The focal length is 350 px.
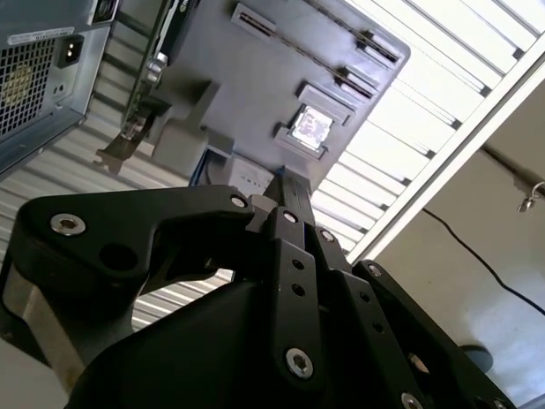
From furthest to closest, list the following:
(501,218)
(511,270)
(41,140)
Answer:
(511,270) > (501,218) > (41,140)

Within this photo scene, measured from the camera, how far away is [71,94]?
32.8 cm

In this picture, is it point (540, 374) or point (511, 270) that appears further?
point (540, 374)

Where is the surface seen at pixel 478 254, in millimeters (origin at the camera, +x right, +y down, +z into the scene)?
(879, 215, 1477)

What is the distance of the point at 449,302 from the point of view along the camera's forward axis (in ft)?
5.443

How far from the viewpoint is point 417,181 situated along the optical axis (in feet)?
1.306

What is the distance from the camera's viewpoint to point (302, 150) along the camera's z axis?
1.177 feet

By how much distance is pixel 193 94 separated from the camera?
1.106 feet

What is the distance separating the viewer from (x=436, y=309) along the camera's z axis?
169.0 centimetres

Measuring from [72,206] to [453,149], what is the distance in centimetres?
39.1

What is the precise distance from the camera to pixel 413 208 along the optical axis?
0.417 meters

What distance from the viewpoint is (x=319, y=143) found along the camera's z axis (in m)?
0.355

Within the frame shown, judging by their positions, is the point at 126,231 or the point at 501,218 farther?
the point at 501,218

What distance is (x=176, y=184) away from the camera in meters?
0.399

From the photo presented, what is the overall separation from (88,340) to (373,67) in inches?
12.87

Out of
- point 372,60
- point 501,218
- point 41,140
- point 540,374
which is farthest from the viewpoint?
point 540,374

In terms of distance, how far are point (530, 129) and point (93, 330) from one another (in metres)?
1.408

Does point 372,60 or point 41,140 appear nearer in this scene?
point 41,140

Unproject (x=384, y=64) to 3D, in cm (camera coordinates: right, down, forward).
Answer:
(10.3, -12.9, 32.1)

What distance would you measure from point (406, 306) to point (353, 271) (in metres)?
0.020

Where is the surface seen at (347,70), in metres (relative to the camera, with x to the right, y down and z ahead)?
(0.069, -0.125, 0.323)

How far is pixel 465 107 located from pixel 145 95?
1.009 ft
